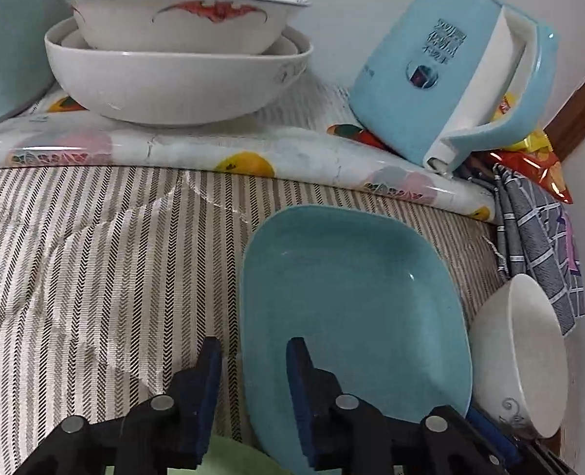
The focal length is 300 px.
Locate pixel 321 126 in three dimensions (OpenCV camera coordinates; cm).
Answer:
(2.8, -10.2, 26.2)

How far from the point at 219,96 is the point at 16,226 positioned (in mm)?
142

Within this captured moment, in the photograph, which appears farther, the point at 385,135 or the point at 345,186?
the point at 385,135

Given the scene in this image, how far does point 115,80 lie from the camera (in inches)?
4.66

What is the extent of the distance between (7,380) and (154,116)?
0.17 meters

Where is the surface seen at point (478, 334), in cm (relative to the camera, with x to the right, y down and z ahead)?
(12.6, 5.9, 16.4)

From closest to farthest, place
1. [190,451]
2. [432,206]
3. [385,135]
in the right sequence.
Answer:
[190,451], [432,206], [385,135]

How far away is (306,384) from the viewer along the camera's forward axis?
0.08 m

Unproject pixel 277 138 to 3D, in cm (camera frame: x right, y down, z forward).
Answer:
(-0.9, -6.8, 19.6)

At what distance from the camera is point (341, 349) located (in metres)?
0.14

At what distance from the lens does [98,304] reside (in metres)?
0.12

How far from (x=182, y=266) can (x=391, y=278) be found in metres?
0.12

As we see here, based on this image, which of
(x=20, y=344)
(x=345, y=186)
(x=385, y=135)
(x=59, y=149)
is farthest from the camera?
(x=385, y=135)

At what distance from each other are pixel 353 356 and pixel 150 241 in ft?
0.40

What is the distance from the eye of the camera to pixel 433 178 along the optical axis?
23.8 cm

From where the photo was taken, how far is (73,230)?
5.26 inches

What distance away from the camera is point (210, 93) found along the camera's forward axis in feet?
0.47

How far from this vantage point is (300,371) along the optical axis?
0.289 feet

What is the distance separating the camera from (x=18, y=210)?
12.3 cm

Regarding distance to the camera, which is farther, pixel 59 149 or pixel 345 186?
pixel 345 186

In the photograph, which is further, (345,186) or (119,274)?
(345,186)

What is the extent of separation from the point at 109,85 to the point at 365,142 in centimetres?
22.5

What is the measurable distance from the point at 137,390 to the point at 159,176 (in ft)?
0.41
